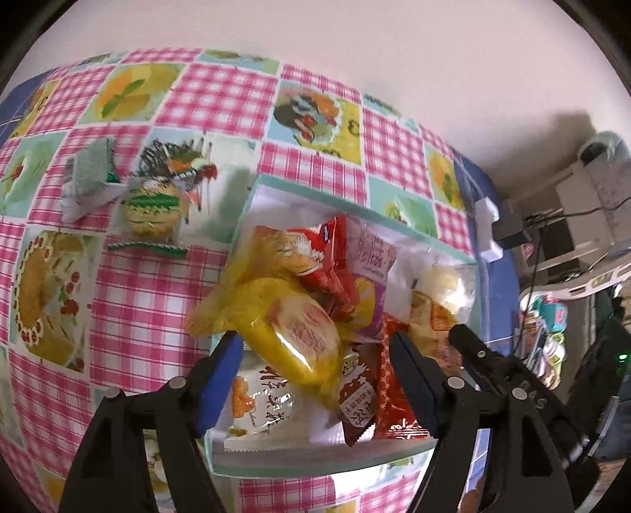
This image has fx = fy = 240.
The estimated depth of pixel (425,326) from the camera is 0.188 meters.
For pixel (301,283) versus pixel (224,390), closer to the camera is pixel (224,390).
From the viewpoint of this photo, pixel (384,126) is 0.301 meters away.
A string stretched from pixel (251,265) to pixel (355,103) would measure 0.294 meters.
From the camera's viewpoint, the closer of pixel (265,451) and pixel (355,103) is pixel (265,451).
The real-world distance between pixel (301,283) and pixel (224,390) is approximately 0.084 meters.
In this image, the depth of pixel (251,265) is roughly 0.144 meters.
